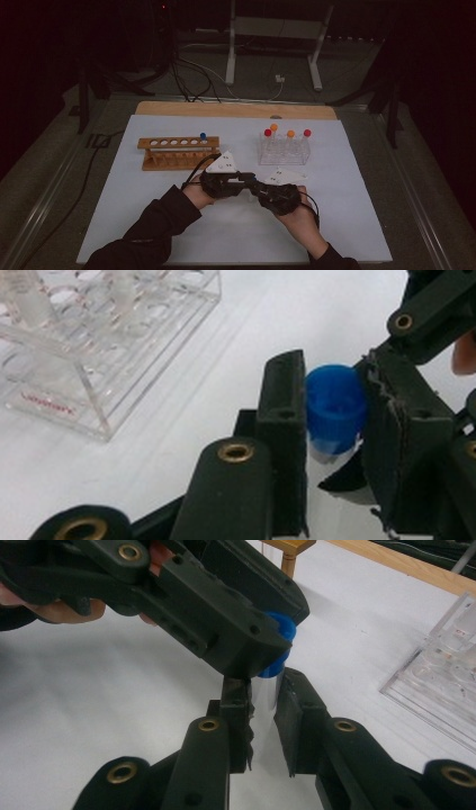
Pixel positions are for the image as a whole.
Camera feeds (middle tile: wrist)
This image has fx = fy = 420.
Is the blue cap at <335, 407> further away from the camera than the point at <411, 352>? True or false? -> false
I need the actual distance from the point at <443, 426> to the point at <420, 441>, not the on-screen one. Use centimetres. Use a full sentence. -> The segment joining the point at <443, 426> and the point at <420, 441> has a length of 0.5 cm.
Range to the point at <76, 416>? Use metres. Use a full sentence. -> From the lens, the point at <76, 416> is about 0.275 m away.
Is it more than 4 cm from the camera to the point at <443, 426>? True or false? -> true
